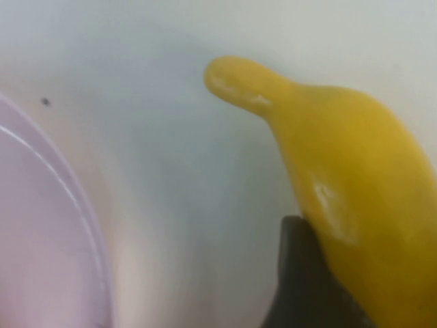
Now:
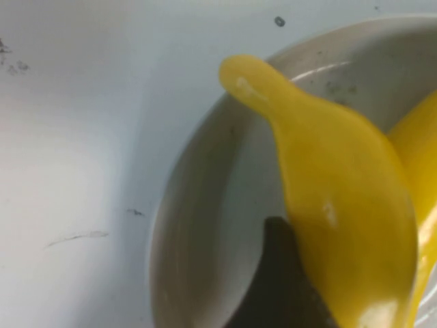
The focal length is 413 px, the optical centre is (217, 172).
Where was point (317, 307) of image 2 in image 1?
on the gripper
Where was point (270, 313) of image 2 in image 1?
on the gripper
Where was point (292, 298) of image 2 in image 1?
on the gripper
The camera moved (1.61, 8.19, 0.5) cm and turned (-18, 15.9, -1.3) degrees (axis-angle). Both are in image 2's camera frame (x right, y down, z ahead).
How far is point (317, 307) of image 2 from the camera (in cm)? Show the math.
Same point in image 1: it moves with the camera, so can't triangulate
Estimated depth ≈ 7.1 cm
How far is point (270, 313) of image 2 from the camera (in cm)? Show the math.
Same point in image 1: it moves with the camera, so can't triangulate
Estimated depth ≈ 6.9 cm
